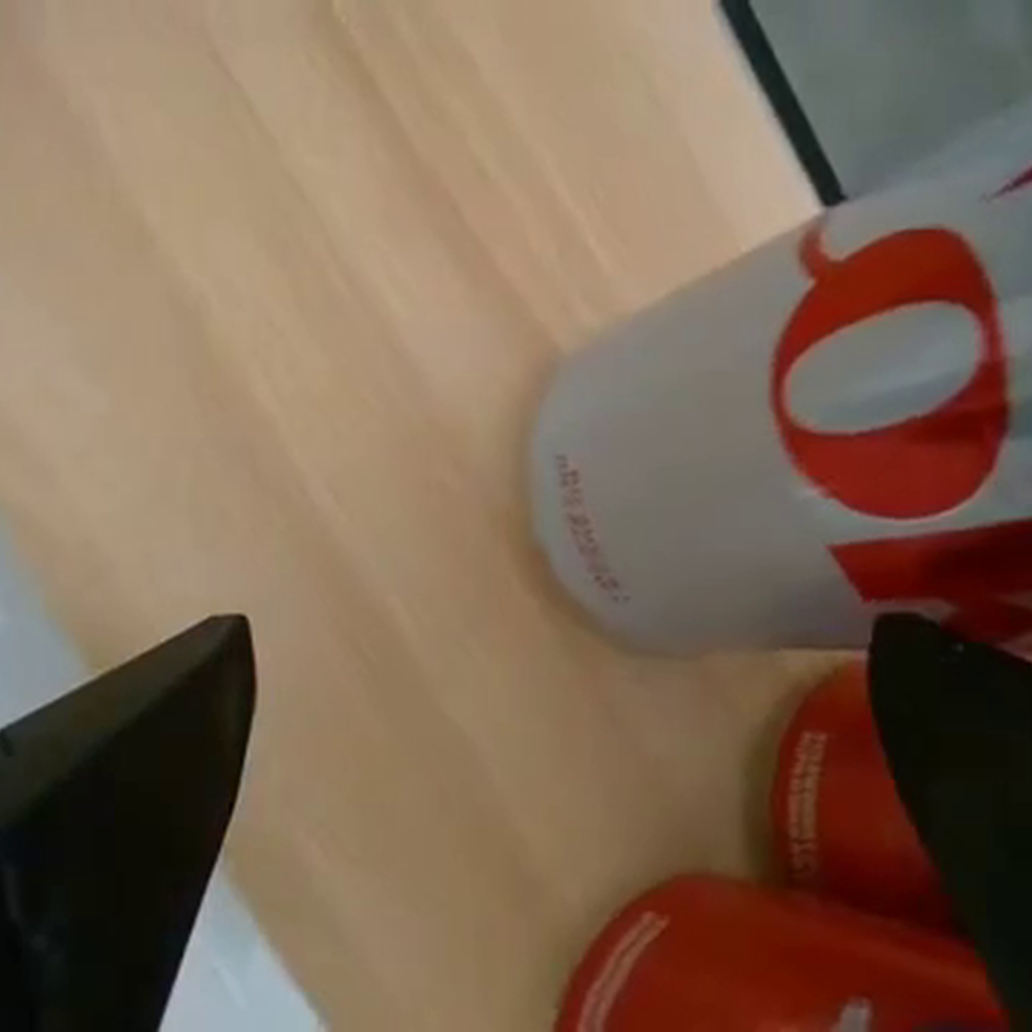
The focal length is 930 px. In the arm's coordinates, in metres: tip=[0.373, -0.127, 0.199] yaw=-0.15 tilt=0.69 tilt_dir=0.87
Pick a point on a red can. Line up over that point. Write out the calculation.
Red can: pixel (720, 956)
Where the gripper would land: (405, 687)
Offset right in the picture ≈ 0.047 m
Offset up in the picture ≈ -0.043 m
Picture right, in the arm's axes = (cos(yaw), sin(yaw)) = (cos(-0.15), sin(-0.15)) = (0.989, -0.149)
Picture up, in the arm's axes = (-sin(yaw), cos(yaw)) = (0.149, 0.989)
Move = offset right * picture right + offset up * picture up = 0.047 * (0.989, -0.149) + (-0.043) * (0.149, 0.989) = (0.040, -0.050) m
Goal = tip + move = (0.373, -0.127) + (0.040, -0.050) = (0.413, -0.177) m
Length of the move = sqrt(0.040^2 + (-0.050)^2) = 0.064 m
Already lined up (within 0.02 m)? 0.064 >= 0.02, so no
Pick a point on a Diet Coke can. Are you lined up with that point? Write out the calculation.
Diet Coke can: pixel (1007, 414)
Where the gripper would land: (405, 687)
Offset right in the picture ≈ 0.034 m
Offset up in the picture ≈ 0.025 m
Picture right, in the arm's axes = (cos(yaw), sin(yaw)) = (cos(-0.15), sin(-0.15)) = (0.989, -0.149)
Picture up, in the arm's axes = (-sin(yaw), cos(yaw)) = (0.149, 0.989)
Move = offset right * picture right + offset up * picture up = 0.034 * (0.989, -0.149) + 0.025 * (0.149, 0.989) = (0.037, 0.020) m
Goal = tip + move = (0.373, -0.127) + (0.037, 0.020) = (0.410, -0.107) m
Length of the move = sqrt(0.037^2 + 0.020^2) = 0.042 m
Lined up (within 0.02 m)? 0.042 >= 0.02, so no
